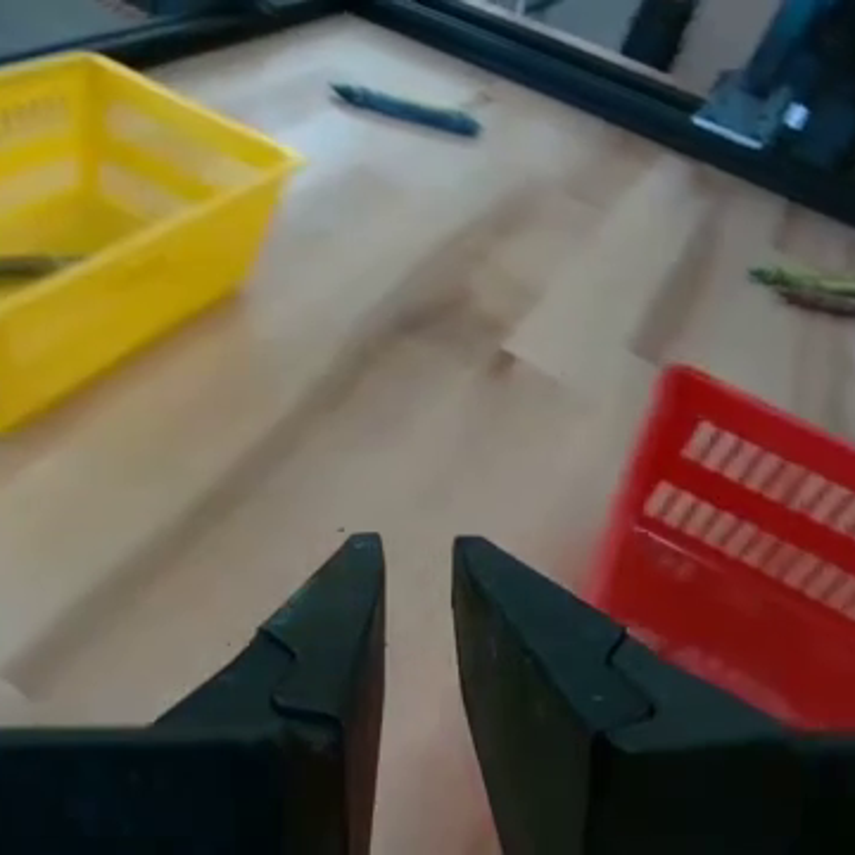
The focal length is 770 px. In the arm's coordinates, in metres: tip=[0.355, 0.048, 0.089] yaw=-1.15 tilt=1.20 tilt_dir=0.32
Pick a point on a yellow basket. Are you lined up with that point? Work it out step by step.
Yellow basket: at (36, 157)
Going straight down, the gripper lands at: (294, 831)
Error right in the image: about -0.124 m
Error up in the image: about 0.234 m
Image right, in the arm's axes = (cos(yaw), sin(yaw)) = (cos(-1.15), sin(-1.15)) = (0.408, -0.913)
Image up, in the arm's axes = (-sin(yaw), cos(yaw)) = (0.913, 0.408)
Move = error right * image right + error up * image up = -0.124 * (0.408, -0.913) + 0.234 * (0.913, 0.408) = (0.163, 0.209) m
Goal = tip + move = (0.355, 0.048) + (0.163, 0.209) = (0.518, 0.257) m
Length of the move = sqrt(0.163^2 + 0.209^2) = 0.265 m
Lined up (within 0.02 m)? 0.265 >= 0.02, so no
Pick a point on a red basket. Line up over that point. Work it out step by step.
Red basket: at (811, 573)
Going straight down, the gripper lands at: (294, 831)
Error right in the image: about 0.159 m
Error up in the image: about 0.082 m
Image right, in the arm's axes = (cos(yaw), sin(yaw)) = (cos(-1.15), sin(-1.15)) = (0.408, -0.913)
Image up, in the arm's axes = (-sin(yaw), cos(yaw)) = (0.913, 0.408)
Move = error right * image right + error up * image up = 0.159 * (0.408, -0.913) + 0.082 * (0.913, 0.408) = (0.140, -0.112) m
Goal = tip + move = (0.355, 0.048) + (0.140, -0.112) = (0.495, -0.064) m
Length of the move = sqrt(0.140^2 + (-0.112)^2) = 0.179 m
Lined up before the move (within 0.02 m)? 0.179 >= 0.02, so no
